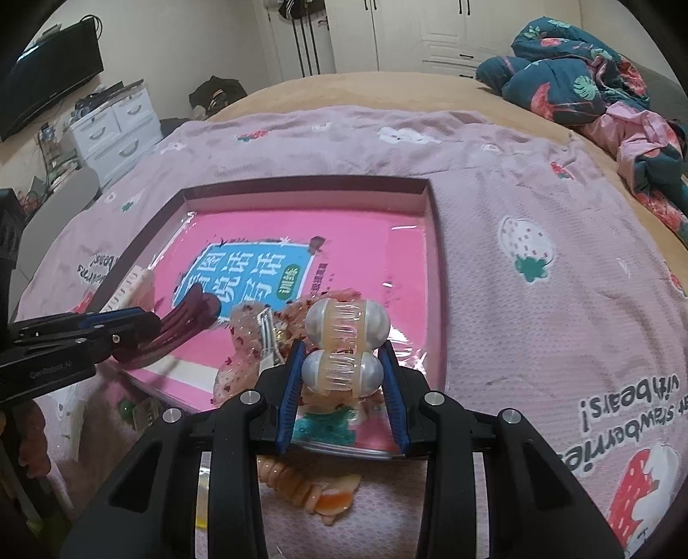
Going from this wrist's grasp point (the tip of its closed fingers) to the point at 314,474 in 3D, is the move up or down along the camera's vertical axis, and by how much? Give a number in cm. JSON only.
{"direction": "down", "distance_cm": 7.1}

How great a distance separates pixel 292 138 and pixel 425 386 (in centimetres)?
42.8

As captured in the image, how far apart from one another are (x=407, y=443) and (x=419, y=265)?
163 mm

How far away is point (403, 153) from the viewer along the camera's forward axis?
1.034 feet

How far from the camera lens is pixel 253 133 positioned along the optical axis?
447 millimetres

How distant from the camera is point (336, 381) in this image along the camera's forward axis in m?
0.099

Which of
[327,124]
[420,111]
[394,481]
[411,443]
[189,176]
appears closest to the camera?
[411,443]

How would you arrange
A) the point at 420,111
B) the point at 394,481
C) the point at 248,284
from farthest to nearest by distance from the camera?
the point at 420,111 → the point at 248,284 → the point at 394,481

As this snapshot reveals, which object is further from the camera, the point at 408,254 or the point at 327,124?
the point at 327,124

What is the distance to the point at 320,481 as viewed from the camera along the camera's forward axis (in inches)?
4.54

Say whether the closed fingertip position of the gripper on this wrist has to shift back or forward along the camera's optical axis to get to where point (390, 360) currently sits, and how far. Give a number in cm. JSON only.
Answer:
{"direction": "back", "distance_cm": 2.9}

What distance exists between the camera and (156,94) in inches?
48.00

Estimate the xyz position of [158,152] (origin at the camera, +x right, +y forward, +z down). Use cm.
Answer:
(-50.1, 52.9, -35.7)

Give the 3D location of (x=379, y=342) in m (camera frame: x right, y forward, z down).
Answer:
(0.016, 0.109, 0.025)

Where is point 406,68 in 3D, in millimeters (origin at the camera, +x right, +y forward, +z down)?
(572, 1705, -1893)

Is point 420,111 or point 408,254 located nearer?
point 408,254

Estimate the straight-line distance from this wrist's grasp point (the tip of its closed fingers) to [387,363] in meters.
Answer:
0.035

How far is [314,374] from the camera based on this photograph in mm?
102

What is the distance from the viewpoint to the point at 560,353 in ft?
0.433

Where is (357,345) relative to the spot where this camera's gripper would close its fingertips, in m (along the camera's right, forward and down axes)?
(0.005, -0.023, -0.011)

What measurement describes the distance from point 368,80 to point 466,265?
1098mm

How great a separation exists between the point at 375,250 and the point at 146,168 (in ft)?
1.986

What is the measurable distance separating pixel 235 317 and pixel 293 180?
0.157 metres

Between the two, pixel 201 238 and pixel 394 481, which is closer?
pixel 394 481

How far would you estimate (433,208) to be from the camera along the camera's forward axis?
0.206 meters

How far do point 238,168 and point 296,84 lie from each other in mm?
1024

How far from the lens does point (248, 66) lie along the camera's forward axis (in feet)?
6.630
